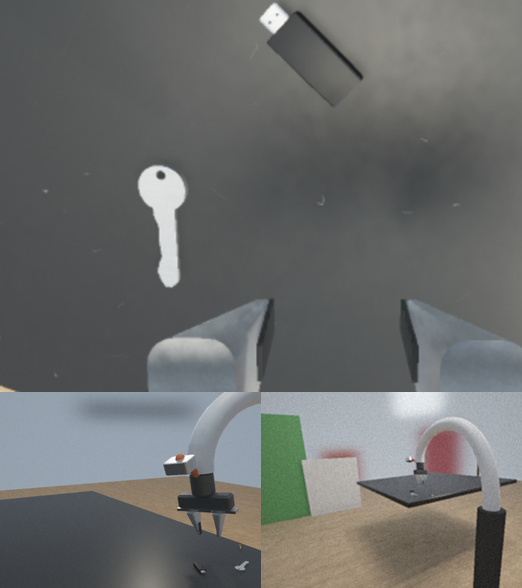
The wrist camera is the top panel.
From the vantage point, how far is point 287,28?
17.6cm

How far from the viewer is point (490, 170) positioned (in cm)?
18.5

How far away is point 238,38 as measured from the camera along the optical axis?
7.43 inches

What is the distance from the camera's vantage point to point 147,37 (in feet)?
0.65

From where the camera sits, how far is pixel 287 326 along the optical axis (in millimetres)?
232

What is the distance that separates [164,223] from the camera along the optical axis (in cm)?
22.4

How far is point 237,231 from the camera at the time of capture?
0.721 feet

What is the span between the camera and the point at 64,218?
0.24 meters

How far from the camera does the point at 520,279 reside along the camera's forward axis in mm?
198
